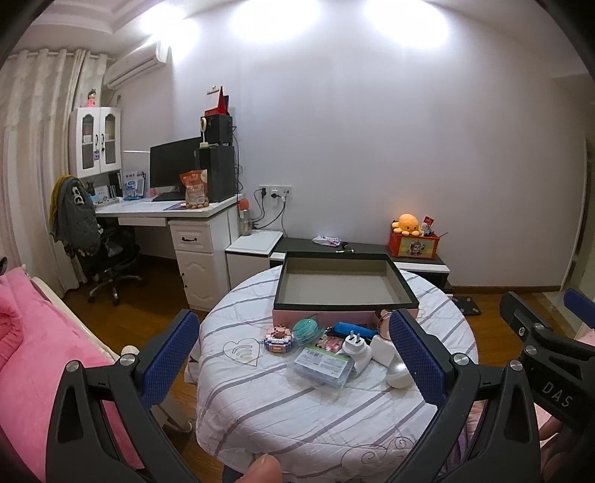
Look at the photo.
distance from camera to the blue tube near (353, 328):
1.1 feet.
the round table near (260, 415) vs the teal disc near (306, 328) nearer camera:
The round table.
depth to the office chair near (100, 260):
4.4 feet.
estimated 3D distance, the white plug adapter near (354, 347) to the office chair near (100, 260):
6.3 feet.
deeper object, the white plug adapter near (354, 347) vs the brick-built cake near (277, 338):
The brick-built cake.
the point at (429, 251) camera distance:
4.4 feet.
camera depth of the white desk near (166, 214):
4.1 feet.
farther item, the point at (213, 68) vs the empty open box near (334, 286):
The point at (213, 68).
